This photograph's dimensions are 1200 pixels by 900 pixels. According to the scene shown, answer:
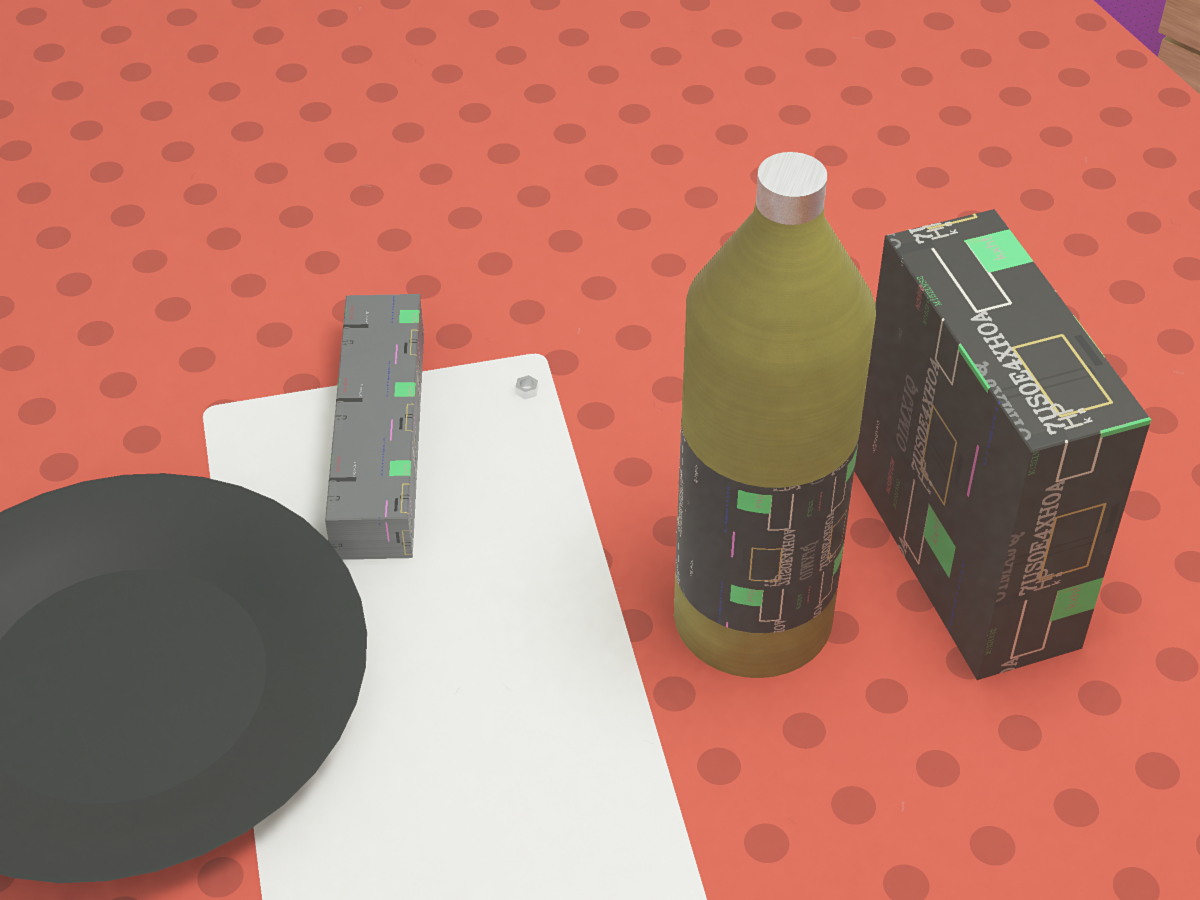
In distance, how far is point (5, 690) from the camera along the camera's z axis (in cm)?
102.8

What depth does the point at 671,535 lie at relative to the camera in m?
1.10

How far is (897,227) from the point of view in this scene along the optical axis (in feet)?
4.21

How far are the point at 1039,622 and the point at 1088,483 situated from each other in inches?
4.25

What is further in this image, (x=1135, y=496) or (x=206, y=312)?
(x=206, y=312)

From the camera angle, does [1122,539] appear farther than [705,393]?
Yes

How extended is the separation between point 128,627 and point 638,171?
1.591 ft

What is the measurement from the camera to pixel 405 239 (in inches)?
50.29

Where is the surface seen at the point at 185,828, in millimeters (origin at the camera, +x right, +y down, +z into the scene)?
(-206, 188, 958)

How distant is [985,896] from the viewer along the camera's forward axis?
3.113 feet

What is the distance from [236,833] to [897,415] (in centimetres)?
41.1

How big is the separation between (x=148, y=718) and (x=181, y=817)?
7.1cm

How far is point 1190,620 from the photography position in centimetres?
106.3

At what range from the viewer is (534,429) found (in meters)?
1.16

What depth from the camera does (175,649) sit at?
3.432ft

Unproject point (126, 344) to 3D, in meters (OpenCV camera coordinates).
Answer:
(-0.297, -0.066, 1.212)

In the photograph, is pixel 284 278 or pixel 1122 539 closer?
pixel 1122 539
